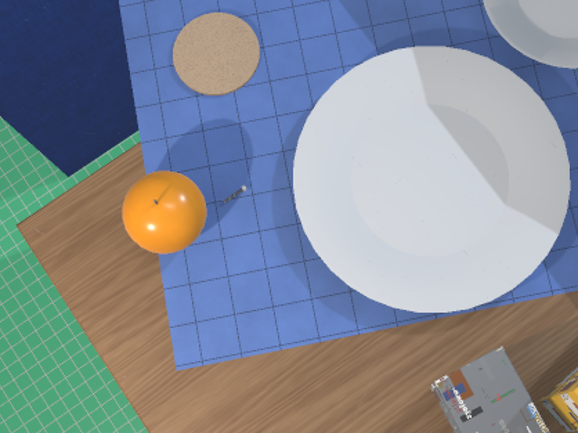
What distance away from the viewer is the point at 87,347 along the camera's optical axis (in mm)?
1800

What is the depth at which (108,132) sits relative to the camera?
1.811m

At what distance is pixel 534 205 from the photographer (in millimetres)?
960

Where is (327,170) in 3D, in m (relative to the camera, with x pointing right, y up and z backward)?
(0.037, 0.044, -0.985)

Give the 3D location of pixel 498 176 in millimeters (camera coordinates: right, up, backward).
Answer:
(203, 39, -977)

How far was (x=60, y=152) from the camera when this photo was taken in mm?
1764

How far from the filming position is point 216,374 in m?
0.961

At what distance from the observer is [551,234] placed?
3.105 feet

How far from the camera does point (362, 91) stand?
0.997 m

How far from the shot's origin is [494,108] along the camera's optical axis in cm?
98.7

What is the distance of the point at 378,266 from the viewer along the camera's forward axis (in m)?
0.959

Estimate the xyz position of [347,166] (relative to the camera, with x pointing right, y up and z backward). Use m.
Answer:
(0.057, 0.049, -0.990)
